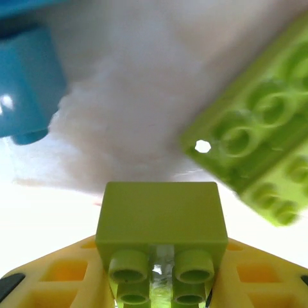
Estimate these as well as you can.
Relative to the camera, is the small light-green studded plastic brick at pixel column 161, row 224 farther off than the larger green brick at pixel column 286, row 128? No.
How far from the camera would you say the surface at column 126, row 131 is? It's roughly 9.7 cm from the lens.
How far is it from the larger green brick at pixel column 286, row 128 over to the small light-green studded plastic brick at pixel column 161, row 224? 6.3 cm
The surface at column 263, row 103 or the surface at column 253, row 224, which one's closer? The surface at column 263, row 103 sits closer.
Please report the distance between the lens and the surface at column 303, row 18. The depth is 7.7 cm.
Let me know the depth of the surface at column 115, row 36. It's 7.9 cm away.
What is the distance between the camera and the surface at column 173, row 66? 8.6 cm.
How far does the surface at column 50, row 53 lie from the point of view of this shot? 7.2 cm from the camera.
